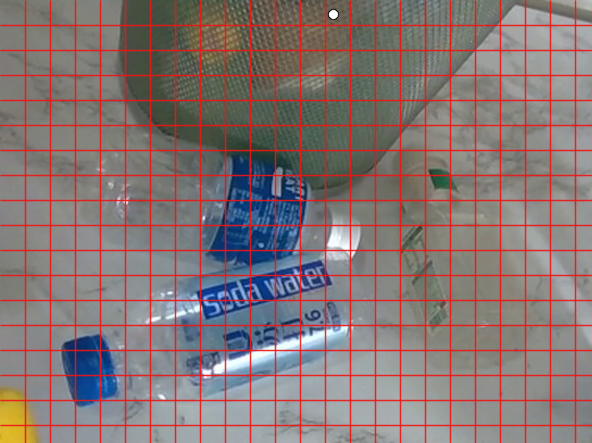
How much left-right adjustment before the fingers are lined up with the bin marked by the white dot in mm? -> 4 right
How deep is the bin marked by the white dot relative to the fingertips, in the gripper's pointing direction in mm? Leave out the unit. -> 243
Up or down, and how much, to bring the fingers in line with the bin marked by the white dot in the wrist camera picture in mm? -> 17 up
